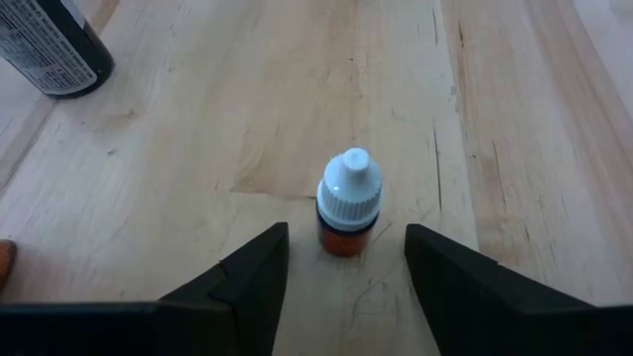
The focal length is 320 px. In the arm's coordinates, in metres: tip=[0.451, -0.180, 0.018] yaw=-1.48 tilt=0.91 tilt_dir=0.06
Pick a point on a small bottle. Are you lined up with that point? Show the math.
Small bottle: at (348, 202)
Going straight down, the gripper lands at: (348, 236)
Gap right in the picture: about -0.005 m
Gap up in the picture: about -0.006 m (measured in the arm's xy plane; from this camera angle, the point appears above the landing spot)
Picture right, in the arm's axes = (cos(yaw), sin(yaw)) = (cos(-1.48), sin(-1.48)) = (0.091, -0.996)
Picture up, in the arm's axes = (-sin(yaw), cos(yaw)) = (0.996, 0.091)
Move = gap right * picture right + gap up * picture up = -0.005 * (0.091, -0.996) + (-0.006) * (0.996, 0.091) = (-0.006, 0.004) m
New position = tip + move = (0.451, -0.180) + (-0.006, 0.004) = (0.445, -0.176) m
Distance to move = sqrt((-0.006)^2 + 0.004^2) = 0.007 m
Lined up (within 0.02 m)? 0.007 < 0.02, so yes
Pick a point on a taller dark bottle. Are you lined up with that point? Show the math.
Taller dark bottle: at (48, 44)
Going straight down, the gripper lands at: (348, 236)
Gap right in the picture: about -0.116 m
Gap up in the picture: about 0.068 m
Picture right, in the arm's axes = (cos(yaw), sin(yaw)) = (cos(-1.48), sin(-1.48)) = (0.091, -0.996)
Picture up, in the arm's axes = (-sin(yaw), cos(yaw)) = (0.996, 0.091)
Move = gap right * picture right + gap up * picture up = -0.116 * (0.091, -0.996) + 0.068 * (0.996, 0.091) = (0.057, 0.122) m
New position = tip + move = (0.451, -0.180) + (0.057, 0.122) = (0.508, -0.058) m
Distance to move = sqrt(0.057^2 + 0.122^2) = 0.135 m
Lined up (within 0.02 m)? 0.135 >= 0.02, so no
